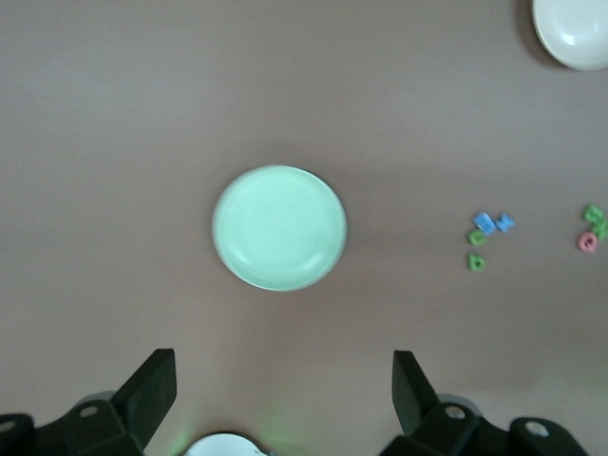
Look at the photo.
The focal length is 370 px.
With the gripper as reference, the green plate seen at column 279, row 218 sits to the left.
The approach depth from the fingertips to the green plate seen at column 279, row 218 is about 43.1cm.
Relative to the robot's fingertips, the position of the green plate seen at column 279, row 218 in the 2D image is higher.
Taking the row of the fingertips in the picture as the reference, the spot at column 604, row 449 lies below it.
